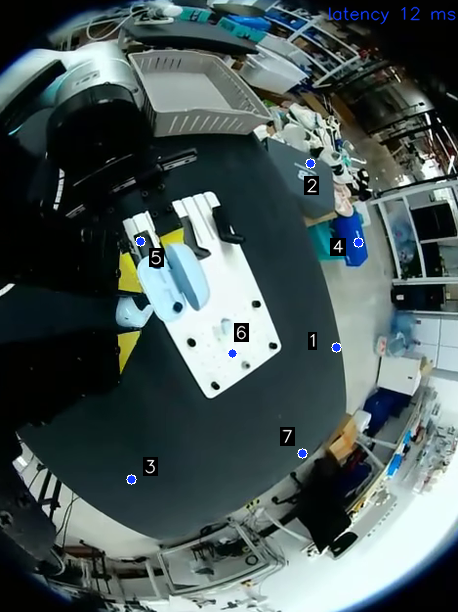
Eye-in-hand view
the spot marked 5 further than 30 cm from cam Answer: No
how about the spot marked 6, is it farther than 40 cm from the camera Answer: No
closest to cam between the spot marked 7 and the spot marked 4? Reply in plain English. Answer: the spot marked 7
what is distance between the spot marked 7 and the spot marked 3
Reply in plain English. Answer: Looks like 42.3 cm.
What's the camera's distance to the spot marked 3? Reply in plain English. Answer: 24.7 cm, roughly.
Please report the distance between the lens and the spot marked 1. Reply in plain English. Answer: Roughly 45.4 cm.
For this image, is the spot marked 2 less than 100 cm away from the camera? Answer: Yes
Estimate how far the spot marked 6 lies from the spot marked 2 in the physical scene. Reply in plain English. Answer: Roughly 71.6 cm in a straight line.
